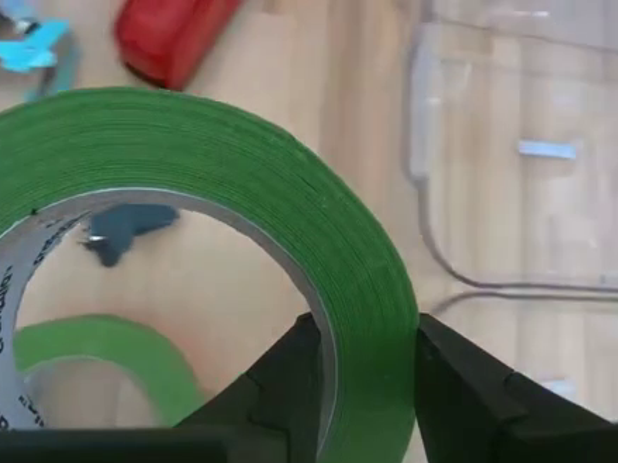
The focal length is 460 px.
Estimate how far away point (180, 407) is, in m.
0.228
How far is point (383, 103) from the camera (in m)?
0.305
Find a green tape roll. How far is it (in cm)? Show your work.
Location: (97, 337)
Opposite edges: (23, 329), (198, 391)
Span in pixels = √((198 - 23)² + (391 - 329)²) = 186 px
Physical span ≈ 9.0 cm
Distance from the camera = focal length · physical span / span in pixels = 460 · 9.0 / 186 = 22.3 cm
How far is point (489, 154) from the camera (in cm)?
31.6
